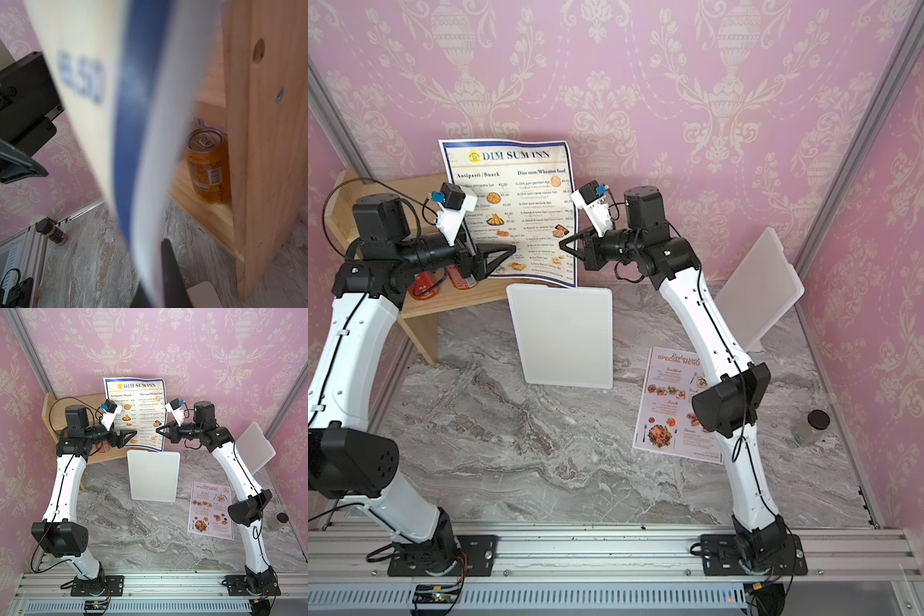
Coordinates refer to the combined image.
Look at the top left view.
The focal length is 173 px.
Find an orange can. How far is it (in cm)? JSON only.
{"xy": [207, 165], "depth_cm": 23.7}
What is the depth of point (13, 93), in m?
0.158
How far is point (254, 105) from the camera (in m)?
0.099
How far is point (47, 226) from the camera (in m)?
0.554
